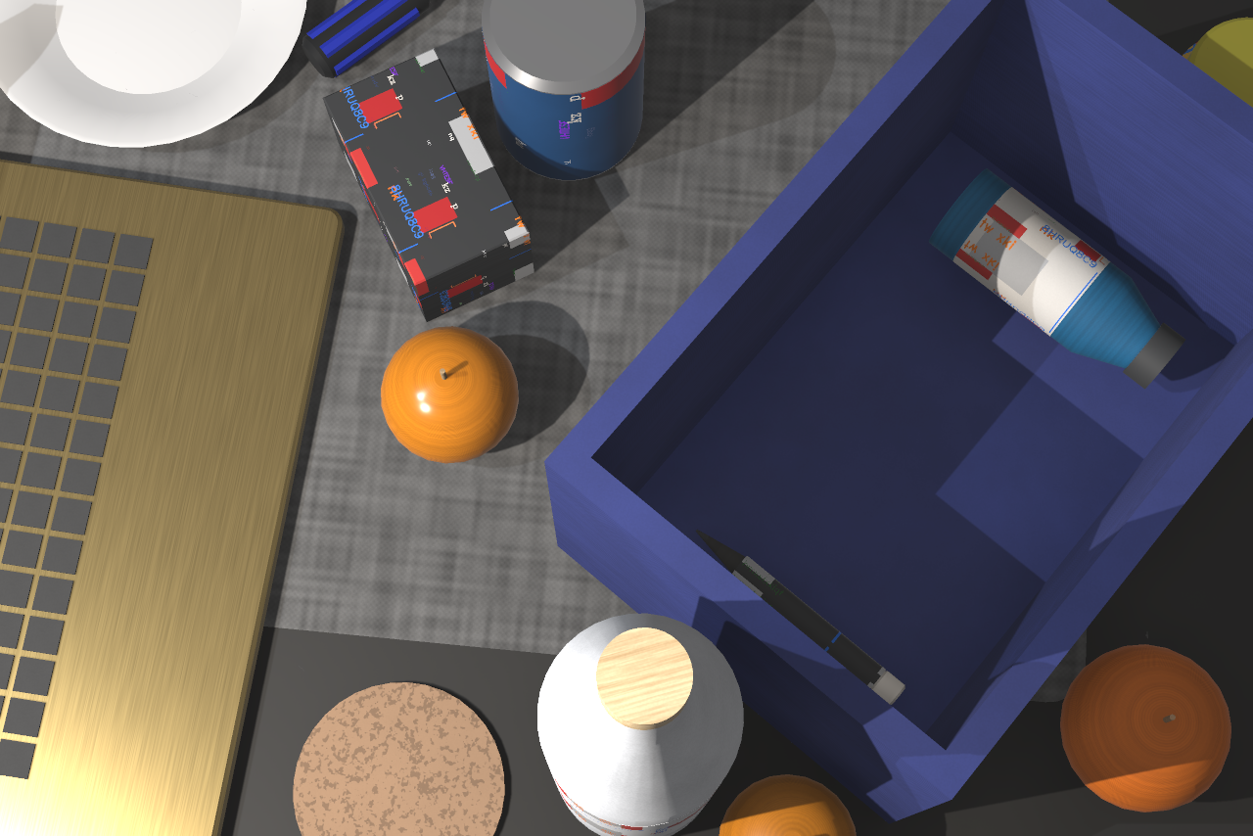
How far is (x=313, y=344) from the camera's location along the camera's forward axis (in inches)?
36.21

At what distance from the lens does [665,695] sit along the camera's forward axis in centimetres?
58.9

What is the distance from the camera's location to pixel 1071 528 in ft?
2.975

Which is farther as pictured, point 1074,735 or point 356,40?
point 356,40

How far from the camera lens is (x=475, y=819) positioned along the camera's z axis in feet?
2.855

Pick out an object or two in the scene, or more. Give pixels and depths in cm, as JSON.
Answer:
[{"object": "box", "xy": [431, 184], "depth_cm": 89.3}, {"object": "marker", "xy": [808, 621], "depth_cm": 88.3}]

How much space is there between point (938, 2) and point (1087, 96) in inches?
6.46

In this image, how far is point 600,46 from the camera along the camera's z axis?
2.800 ft

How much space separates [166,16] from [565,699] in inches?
18.64

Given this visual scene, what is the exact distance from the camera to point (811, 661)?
723 mm

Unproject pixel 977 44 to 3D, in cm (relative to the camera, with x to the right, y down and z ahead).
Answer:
(15.5, -16.5, 84.3)

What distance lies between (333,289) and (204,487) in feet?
0.384

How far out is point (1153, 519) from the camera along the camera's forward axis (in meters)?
0.738

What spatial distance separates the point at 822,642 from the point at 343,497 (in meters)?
0.237

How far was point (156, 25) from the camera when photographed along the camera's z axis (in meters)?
0.971

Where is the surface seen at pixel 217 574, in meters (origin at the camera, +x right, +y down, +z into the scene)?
(-0.190, 0.073, 0.890)

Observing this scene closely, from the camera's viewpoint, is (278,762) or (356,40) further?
(356,40)
